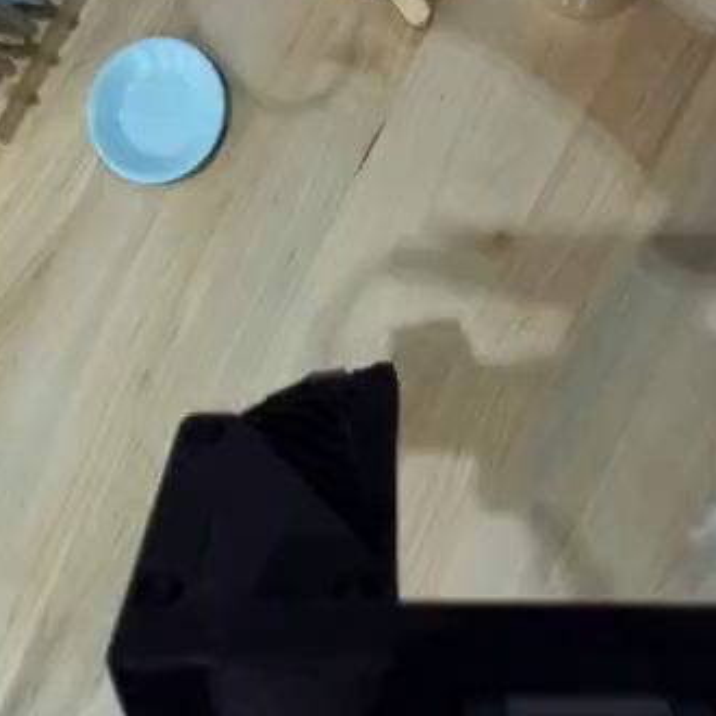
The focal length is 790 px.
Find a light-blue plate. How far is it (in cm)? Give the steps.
Position in the image: (157, 98)
Endpoints: (157, 37), (157, 183)
Size in pixels = 183 - 37 = 146 px
Actual size ≈ 7.9 cm
Depth = focal length · actual size / size in pixels = 790 · 7.9 / 146 = 42.7 cm
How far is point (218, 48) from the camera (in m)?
0.431
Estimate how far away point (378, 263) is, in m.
0.413
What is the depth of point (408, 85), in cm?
41.3
